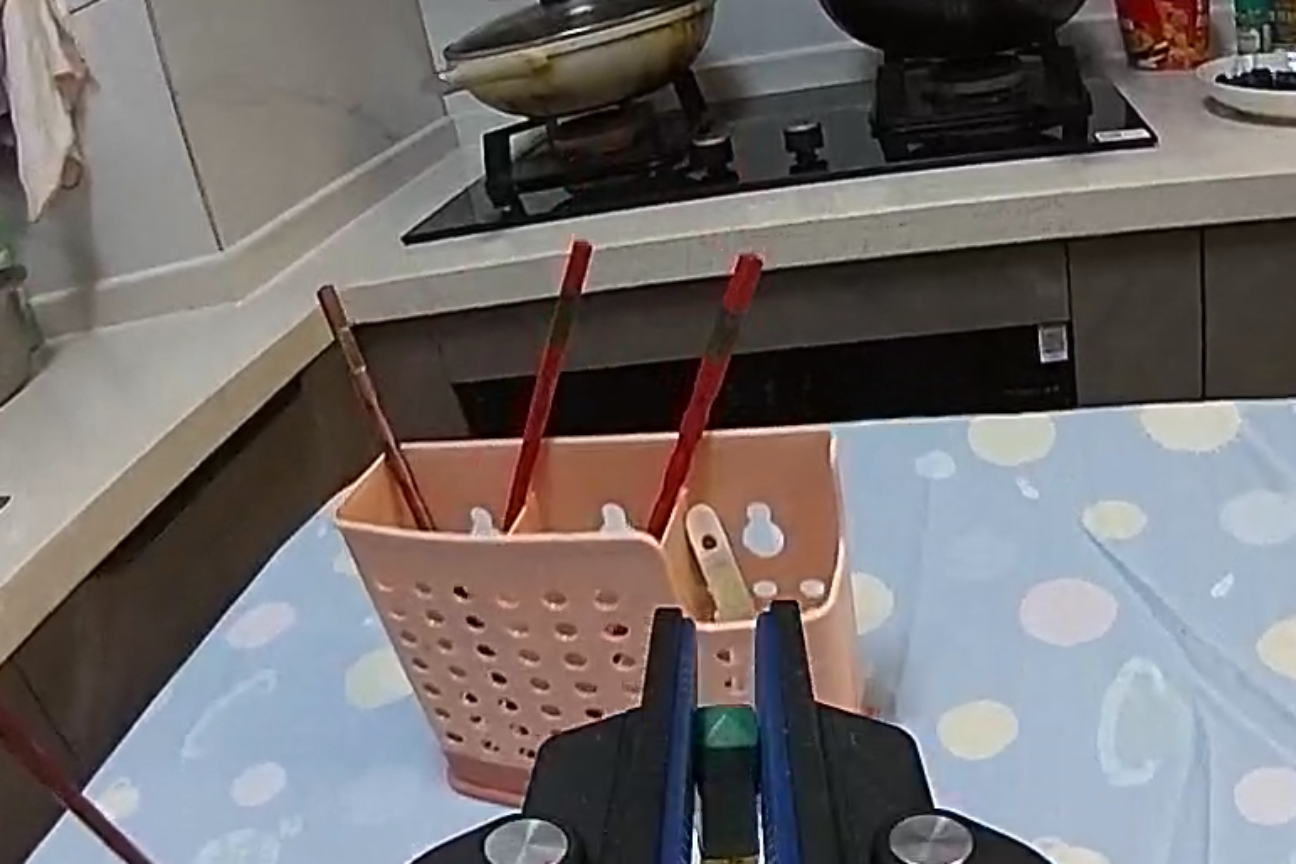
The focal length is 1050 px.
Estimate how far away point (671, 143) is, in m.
1.156
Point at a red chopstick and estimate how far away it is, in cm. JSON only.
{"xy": [577, 261], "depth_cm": 38.6}
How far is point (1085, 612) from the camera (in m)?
0.463
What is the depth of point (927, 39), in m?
1.012
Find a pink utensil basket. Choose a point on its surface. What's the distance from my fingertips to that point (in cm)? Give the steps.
Where the fingertips would meet: at (738, 673), depth ~ 12.9 cm
Pink utensil basket: at (521, 632), depth ~ 36.7 cm
Forward = object depth - fingertip depth = 36.7 - 12.9 = 23.8 cm
Right of the fingertips ~ -7.7 cm
Down from the fingertips ~ 5.3 cm
Straight-line distance = sqrt(forward**2 + right**2 + down**2) = sqrt(23.8**2 + (-7.7)**2 + 5.3**2) = 25.6 cm
